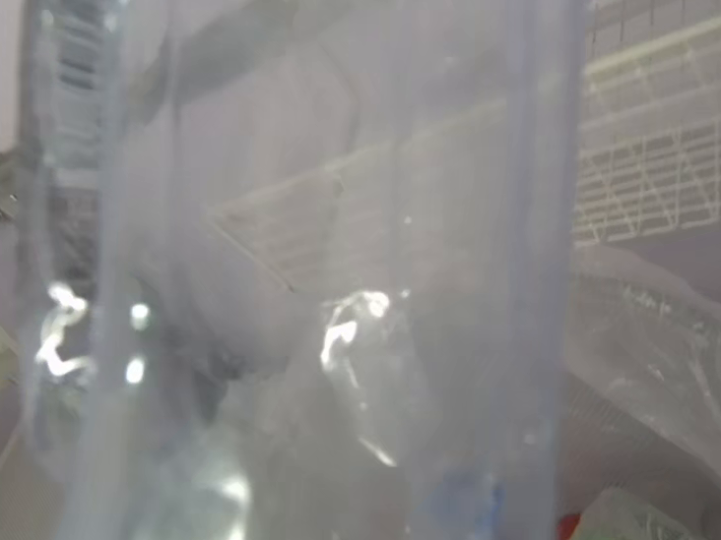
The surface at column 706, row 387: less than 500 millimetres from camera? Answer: Yes.
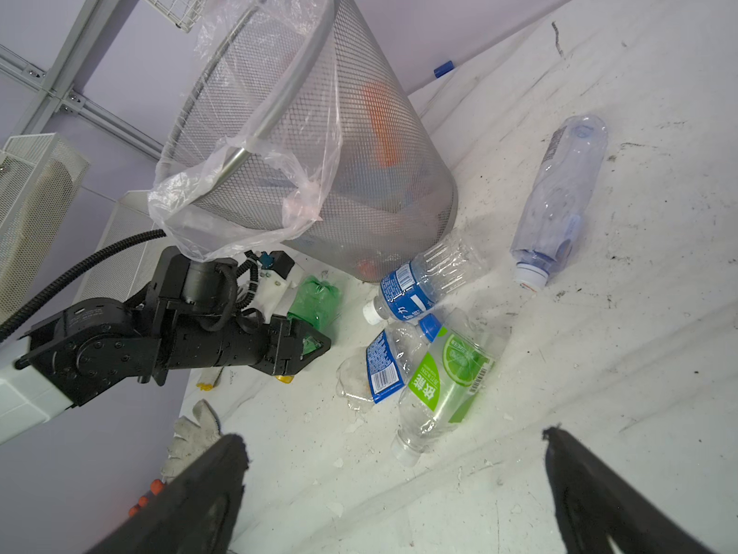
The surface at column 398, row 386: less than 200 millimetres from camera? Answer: No.
